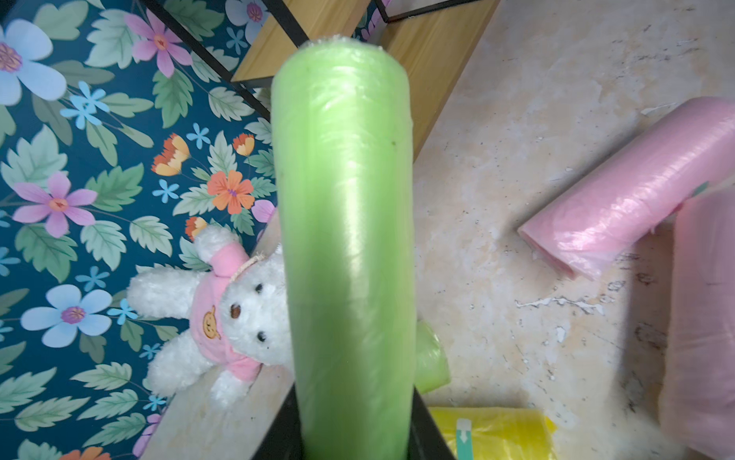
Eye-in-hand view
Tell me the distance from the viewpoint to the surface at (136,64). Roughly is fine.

342mm

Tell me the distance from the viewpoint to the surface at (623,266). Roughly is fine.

213mm

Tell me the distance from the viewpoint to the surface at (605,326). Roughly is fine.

205mm

